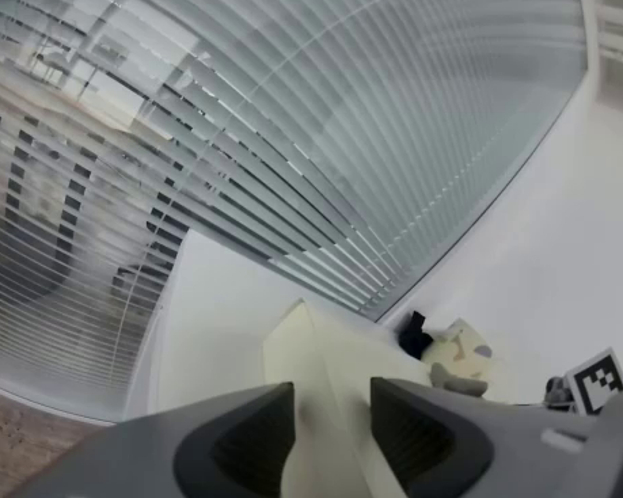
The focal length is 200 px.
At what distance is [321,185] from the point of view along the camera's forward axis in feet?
1.034

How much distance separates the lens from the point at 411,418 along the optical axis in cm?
5.1

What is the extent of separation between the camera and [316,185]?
31.3 centimetres

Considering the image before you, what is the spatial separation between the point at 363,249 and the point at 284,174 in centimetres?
21.9

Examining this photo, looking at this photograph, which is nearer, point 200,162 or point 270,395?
point 270,395

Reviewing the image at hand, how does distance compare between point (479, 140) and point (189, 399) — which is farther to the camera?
point (479, 140)

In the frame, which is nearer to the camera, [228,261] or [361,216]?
[228,261]

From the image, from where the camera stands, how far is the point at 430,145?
339 millimetres

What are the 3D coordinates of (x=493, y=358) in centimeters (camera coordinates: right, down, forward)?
(47.3, 26.7, 36.4)

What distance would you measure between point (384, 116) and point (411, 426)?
36.6cm

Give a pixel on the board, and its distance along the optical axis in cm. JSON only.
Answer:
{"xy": [337, 387], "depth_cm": 8.9}

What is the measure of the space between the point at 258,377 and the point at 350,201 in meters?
0.298

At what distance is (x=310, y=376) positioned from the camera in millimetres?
97

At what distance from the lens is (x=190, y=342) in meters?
0.121

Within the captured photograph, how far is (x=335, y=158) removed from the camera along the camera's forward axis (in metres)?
0.300

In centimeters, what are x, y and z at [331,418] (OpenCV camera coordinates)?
(0.9, 8.3, 7.9)

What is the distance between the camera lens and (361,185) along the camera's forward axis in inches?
13.32

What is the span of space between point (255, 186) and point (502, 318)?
0.755 m
